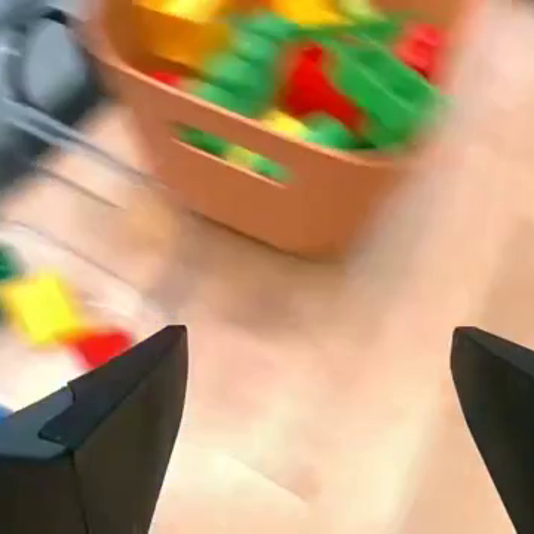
Horizontal centring requires the red block at x=101, y=346 to move toward the right.
For it to be horizontally centred in the picture, the yellow block at x=34, y=298 would have to travel to the right.
